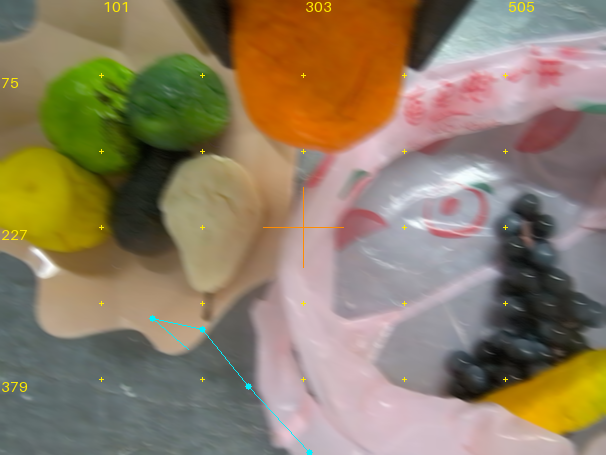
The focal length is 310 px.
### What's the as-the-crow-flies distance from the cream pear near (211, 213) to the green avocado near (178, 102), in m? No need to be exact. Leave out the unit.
0.07

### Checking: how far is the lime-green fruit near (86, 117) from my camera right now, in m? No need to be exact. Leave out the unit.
0.21

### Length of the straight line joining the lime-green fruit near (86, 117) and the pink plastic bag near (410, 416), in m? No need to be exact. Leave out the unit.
0.26

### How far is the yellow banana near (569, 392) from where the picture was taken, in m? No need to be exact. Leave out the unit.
0.16

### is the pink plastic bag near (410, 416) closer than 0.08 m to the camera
nope

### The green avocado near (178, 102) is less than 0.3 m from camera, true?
yep

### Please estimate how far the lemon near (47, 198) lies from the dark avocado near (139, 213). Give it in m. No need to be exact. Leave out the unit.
0.05

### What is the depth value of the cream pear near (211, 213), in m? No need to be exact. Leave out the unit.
0.20

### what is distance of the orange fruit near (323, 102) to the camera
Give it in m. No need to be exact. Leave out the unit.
0.08

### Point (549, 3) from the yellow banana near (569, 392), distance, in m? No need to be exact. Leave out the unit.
0.26

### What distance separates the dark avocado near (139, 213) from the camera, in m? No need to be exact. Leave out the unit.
0.23

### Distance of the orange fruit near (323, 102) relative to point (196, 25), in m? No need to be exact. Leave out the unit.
0.03

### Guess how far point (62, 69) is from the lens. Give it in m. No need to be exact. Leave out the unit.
0.25

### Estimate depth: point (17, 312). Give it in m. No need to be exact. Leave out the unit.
0.32

